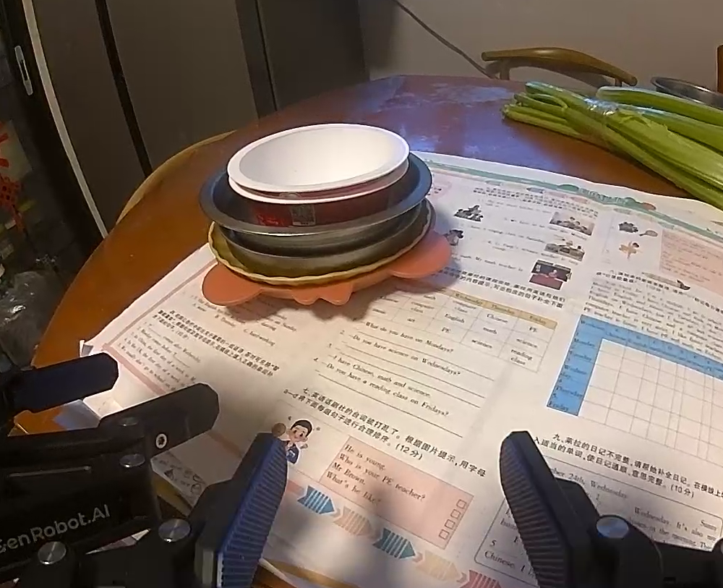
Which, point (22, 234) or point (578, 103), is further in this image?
point (22, 234)

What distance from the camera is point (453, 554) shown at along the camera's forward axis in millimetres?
153

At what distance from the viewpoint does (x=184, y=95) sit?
101.6 centimetres

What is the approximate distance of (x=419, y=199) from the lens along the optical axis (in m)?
0.247

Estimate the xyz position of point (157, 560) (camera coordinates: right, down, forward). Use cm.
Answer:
(-3.9, 4.8, 6.5)

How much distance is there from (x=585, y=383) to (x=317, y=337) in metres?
0.154

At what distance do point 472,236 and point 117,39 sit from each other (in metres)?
1.214

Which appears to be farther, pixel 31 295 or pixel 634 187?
pixel 31 295

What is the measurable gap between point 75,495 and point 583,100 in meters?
0.568

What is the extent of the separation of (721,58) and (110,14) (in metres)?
1.684

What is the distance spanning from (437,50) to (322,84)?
0.440 m

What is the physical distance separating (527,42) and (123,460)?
151.7cm

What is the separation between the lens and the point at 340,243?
0.245m

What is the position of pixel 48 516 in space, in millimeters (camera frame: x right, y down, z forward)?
(-77, 51, 77)

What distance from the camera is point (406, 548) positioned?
159mm

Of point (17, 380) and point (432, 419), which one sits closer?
point (17, 380)

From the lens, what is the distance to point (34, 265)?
142.8 centimetres

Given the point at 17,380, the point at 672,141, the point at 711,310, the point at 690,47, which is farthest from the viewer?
the point at 690,47

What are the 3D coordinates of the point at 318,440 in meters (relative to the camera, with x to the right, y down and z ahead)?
(-0.021, 0.070, 0.205)

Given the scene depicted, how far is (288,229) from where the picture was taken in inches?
9.30

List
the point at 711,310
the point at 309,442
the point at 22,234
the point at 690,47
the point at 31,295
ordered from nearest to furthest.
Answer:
the point at 309,442 < the point at 711,310 < the point at 690,47 < the point at 31,295 < the point at 22,234

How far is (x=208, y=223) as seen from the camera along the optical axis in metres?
0.398

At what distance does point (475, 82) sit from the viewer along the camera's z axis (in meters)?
0.726
